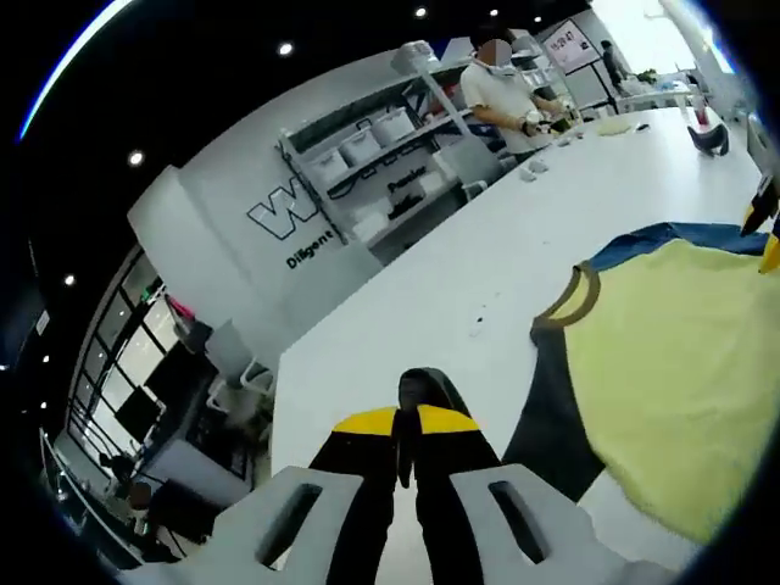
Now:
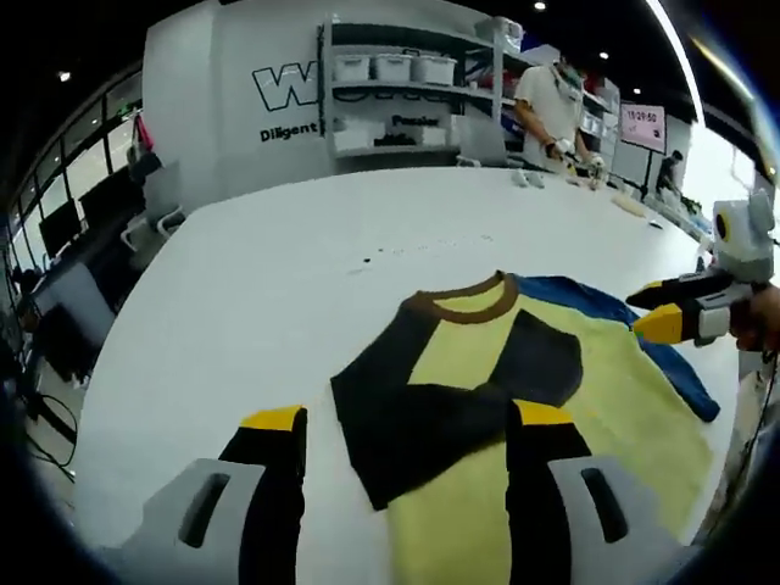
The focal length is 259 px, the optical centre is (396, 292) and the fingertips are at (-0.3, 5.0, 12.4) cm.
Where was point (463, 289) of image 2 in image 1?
[561, 297]
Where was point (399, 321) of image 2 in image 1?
[540, 347]
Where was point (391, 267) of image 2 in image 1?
[501, 313]
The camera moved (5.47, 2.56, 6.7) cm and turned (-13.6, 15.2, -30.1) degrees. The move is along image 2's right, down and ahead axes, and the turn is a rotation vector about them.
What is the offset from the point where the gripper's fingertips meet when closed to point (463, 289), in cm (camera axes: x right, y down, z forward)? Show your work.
Same point in image 1: (561, 297)
Lens distortion: too large to triangulate
Depth ~ 31.1 cm
Right of the camera ~ 8.3 cm
Down from the camera ~ -0.4 cm
Offset = (right, down, depth) - fingertips = (8.3, -0.4, 31.1) - (-0.3, 5.0, 12.4) = (8.6, -5.4, 18.7) cm
Between the fingers? no
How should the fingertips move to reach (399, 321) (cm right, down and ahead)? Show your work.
Same point in image 1: (540, 347)
Lens distortion: too large to triangulate
Depth ~ 26.0 cm
Right of the camera = (x - centre x) * depth / focal length = (399 - 396) * 26.0 / 259 = 0.3 cm
Down from the camera = (y - centre y) * depth / focal length = (321 - 292) * 26.0 / 259 = 2.9 cm
Offset = (right, down, depth) - fingertips = (0.3, 2.9, 26.0) - (-0.3, 5.0, 12.4) = (0.6, -2.1, 13.6) cm
Between the fingers? no
